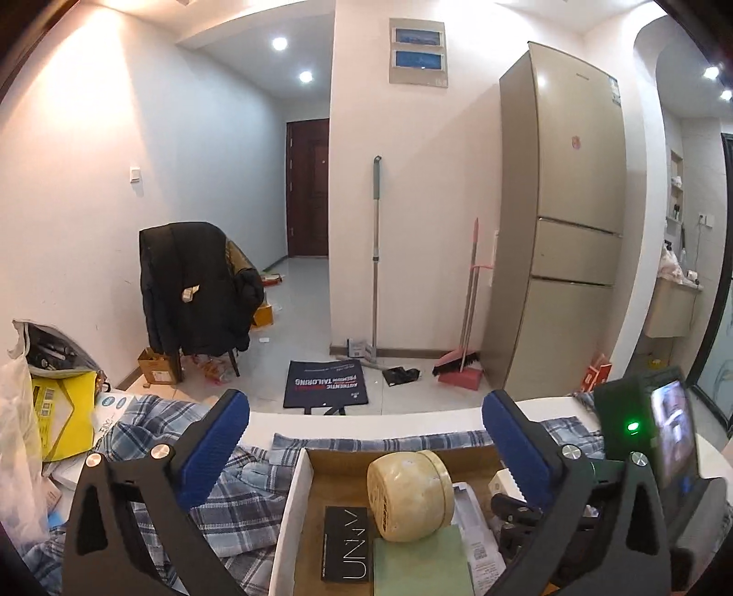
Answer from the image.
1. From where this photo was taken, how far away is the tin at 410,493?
Roughly 15 cm.
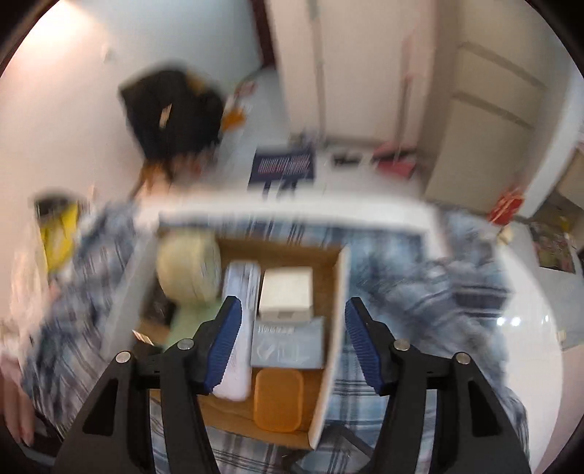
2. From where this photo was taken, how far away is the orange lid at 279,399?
Roughly 16 cm.
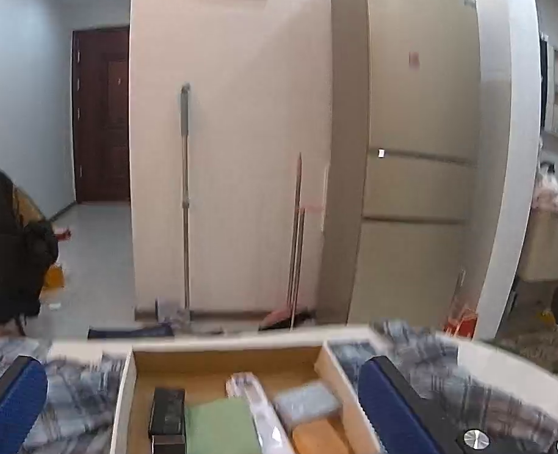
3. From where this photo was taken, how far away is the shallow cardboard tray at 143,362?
Roughly 40 cm.
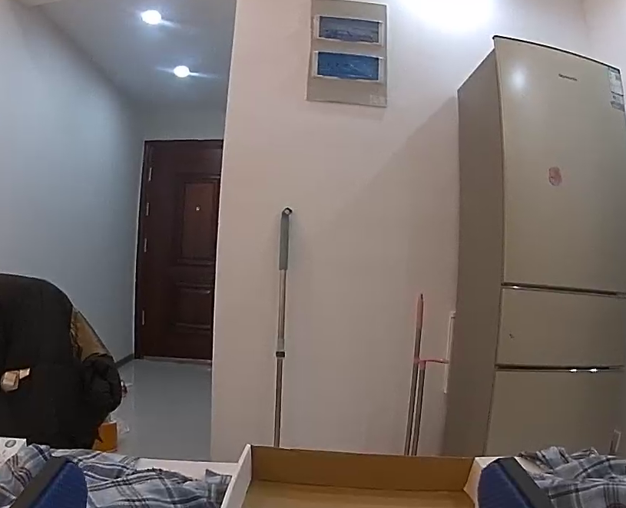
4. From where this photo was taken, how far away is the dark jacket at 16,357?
Roughly 125 cm.
